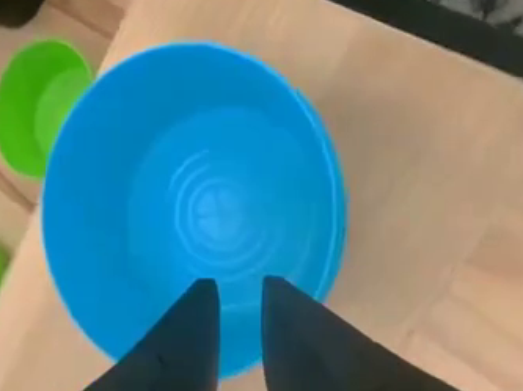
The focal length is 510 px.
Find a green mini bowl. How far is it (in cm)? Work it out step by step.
Pixel: (44, 82)
Opposite edges: (5, 160), (65, 42)
Apparent size = √((65 − 5)² + (160 − 42)²) = 132 px
Actual size ≈ 11.5 cm
Distance from the camera = focal length × actual size ÷ apparent size = 510 × 11.5 ÷ 132 = 44.4 cm
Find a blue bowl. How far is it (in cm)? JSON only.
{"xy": [193, 186], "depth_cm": 22.5}
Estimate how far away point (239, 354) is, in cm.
17.2
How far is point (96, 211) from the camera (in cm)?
22.1
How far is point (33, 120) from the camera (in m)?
0.47
